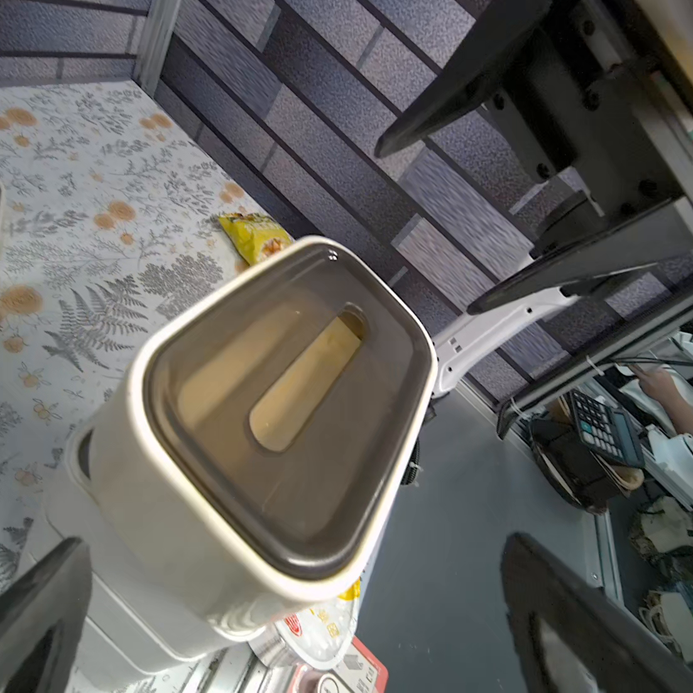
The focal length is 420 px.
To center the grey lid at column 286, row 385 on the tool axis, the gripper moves 0.2 cm left and 2.5 cm down.
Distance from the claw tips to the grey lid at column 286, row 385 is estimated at 9.7 cm.
